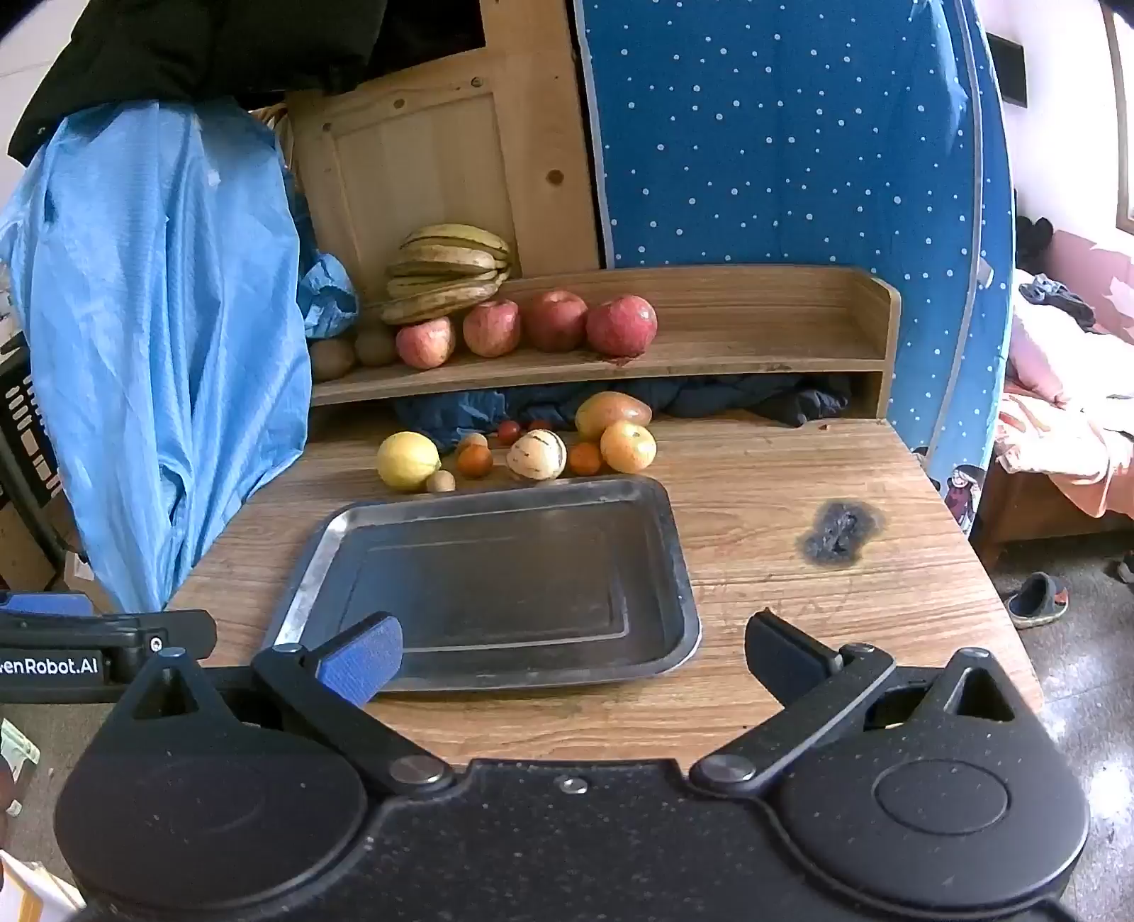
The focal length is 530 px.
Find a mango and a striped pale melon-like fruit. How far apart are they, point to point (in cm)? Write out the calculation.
Mango: pixel (611, 411), depth: about 48.2 cm
Striped pale melon-like fruit: pixel (538, 454), depth: about 44.5 cm
Offset in the image plane: about 7.6 cm
Depth offset = 48.2 - 44.5 = 3.7 cm
Total distance = sqrt(offset in the image plane^2 + depth offset^2) = sqrt(7.6^2 + 3.7^2) = 8.5 cm
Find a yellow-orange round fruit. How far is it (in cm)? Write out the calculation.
Position in the image: (628, 446)
Edge pixels: (600, 439), (655, 457)
Size in the image = sqrt((655 - 600)^2 + (457 - 439)^2) = 58 px
Real size: about 5.0 cm
Depth = focal length * real size / size in the image = 530 * 5.0 / 58 = 45.7 cm
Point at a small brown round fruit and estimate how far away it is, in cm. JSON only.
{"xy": [440, 481], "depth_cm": 46.6}
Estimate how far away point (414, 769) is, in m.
0.055
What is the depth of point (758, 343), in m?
0.508
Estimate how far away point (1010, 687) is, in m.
0.063
